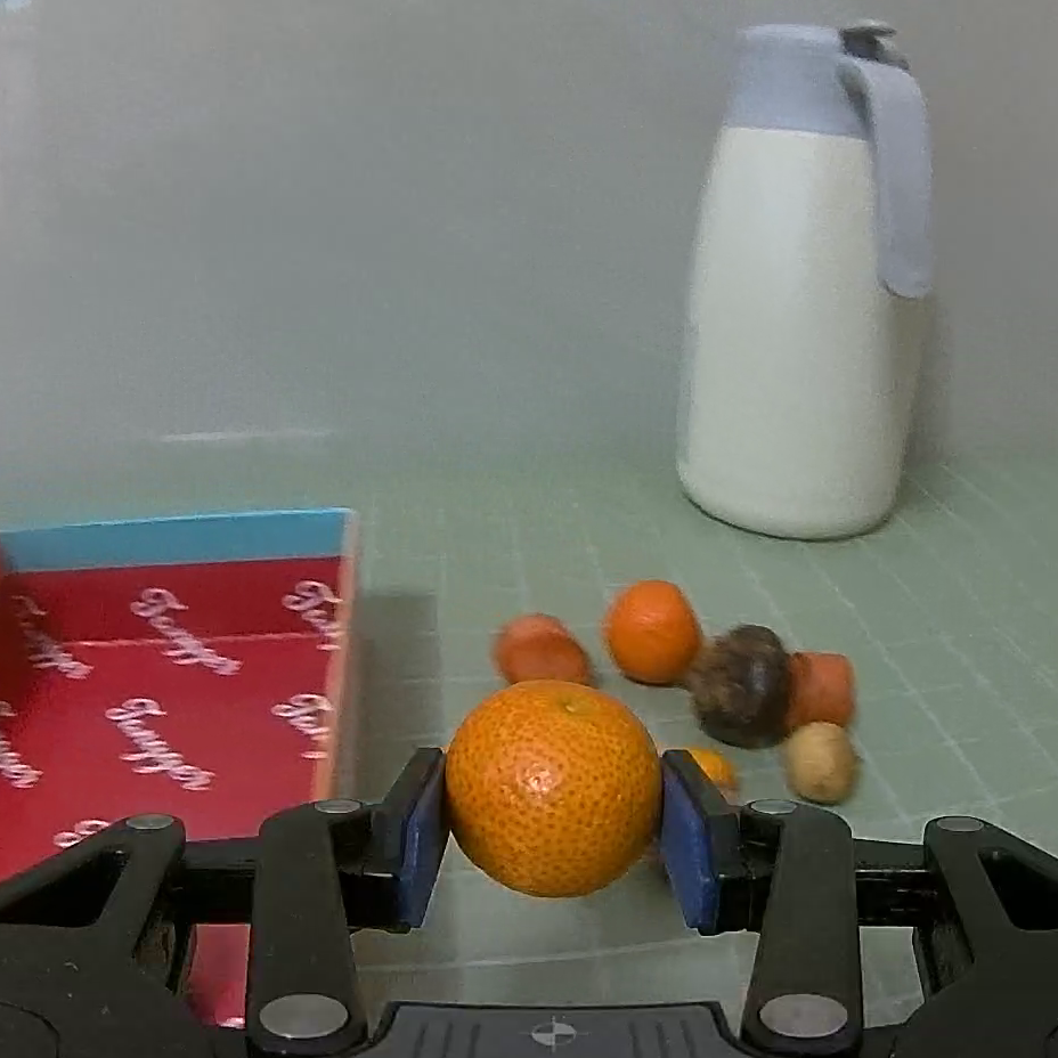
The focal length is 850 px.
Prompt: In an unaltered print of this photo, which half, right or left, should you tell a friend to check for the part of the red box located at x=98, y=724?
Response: Left

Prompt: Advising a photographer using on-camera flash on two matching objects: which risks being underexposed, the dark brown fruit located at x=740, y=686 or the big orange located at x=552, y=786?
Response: The dark brown fruit

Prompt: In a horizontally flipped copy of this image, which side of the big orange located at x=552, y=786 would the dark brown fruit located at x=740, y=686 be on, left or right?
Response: Left

